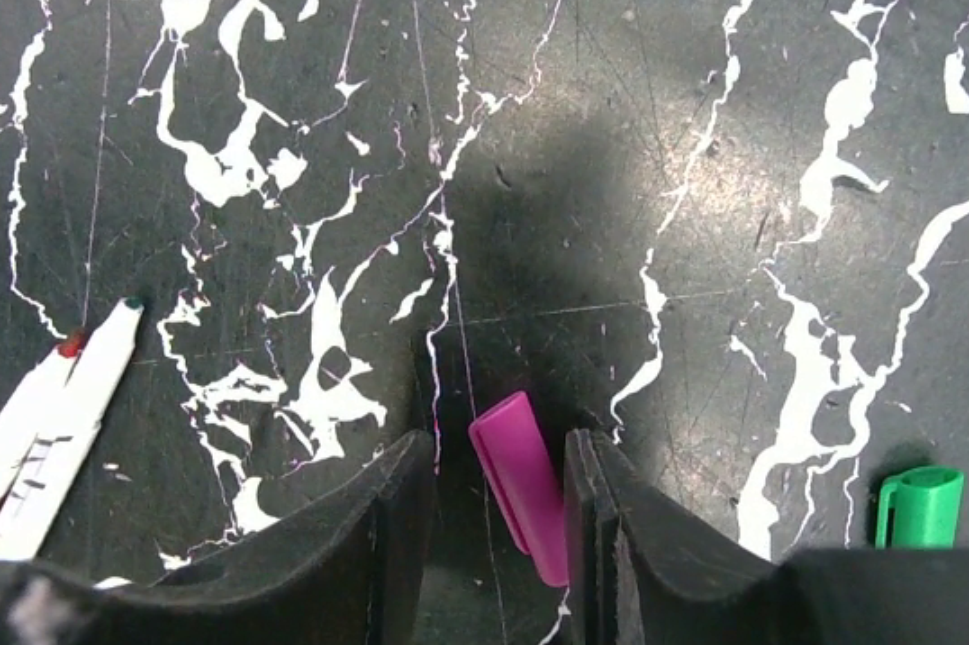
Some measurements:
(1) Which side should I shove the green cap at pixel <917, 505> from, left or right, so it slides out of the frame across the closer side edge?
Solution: Left.
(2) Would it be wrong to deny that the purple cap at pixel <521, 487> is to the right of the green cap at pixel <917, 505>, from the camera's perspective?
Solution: No.
